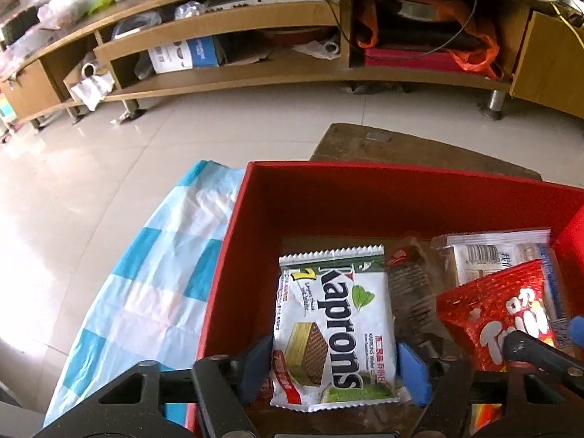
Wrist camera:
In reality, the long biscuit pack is 57 mm wide.
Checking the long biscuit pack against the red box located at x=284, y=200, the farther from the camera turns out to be the red box.
